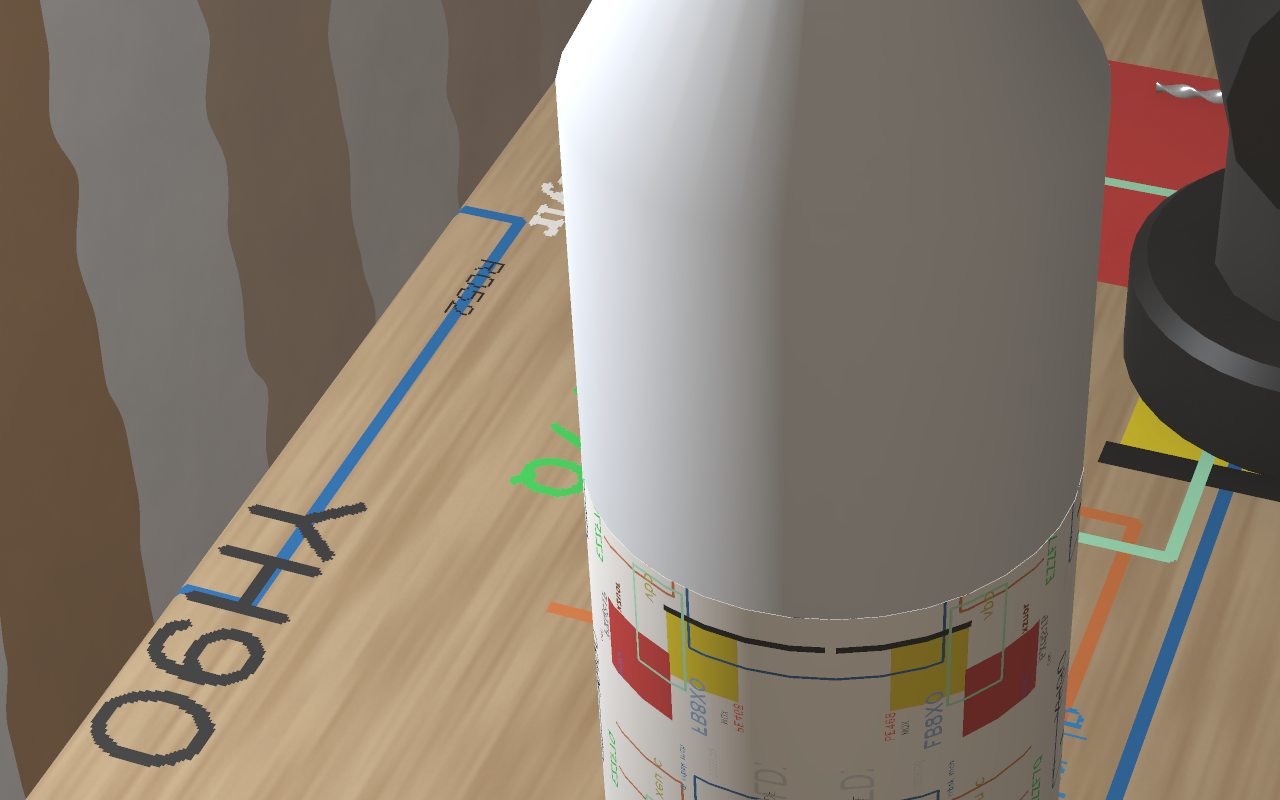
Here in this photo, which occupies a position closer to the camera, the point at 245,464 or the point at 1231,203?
the point at 1231,203

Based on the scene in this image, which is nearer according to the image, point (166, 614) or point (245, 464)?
point (166, 614)

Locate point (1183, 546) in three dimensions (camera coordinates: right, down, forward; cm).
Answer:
(13.3, 3.6, 71.4)

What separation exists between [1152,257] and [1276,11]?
0.366 ft

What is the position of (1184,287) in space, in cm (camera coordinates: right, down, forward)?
(13.8, -2.8, 73.6)

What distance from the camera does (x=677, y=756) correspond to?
20.28 inches

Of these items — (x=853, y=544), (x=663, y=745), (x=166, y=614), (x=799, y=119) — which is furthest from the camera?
(x=166, y=614)

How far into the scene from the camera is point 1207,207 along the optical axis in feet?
2.500

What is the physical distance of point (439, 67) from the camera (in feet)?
5.000

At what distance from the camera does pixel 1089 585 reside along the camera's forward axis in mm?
705

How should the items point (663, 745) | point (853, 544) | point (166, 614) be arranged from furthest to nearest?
point (166, 614) → point (663, 745) → point (853, 544)

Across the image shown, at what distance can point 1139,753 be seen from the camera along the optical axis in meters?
0.663

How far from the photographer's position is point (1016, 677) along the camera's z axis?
505mm

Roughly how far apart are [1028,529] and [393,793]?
226 millimetres

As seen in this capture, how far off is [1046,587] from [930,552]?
36 millimetres

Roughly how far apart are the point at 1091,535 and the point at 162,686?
0.229 m

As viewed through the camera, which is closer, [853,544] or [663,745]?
[853,544]

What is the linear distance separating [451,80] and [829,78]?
3.714 ft

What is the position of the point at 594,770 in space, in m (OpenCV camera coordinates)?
(-0.010, 0.085, 0.665)

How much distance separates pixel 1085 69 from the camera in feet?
1.471

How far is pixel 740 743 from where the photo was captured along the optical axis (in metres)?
0.503

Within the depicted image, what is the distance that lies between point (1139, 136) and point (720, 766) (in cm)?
39.0

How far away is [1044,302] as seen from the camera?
17.85 inches
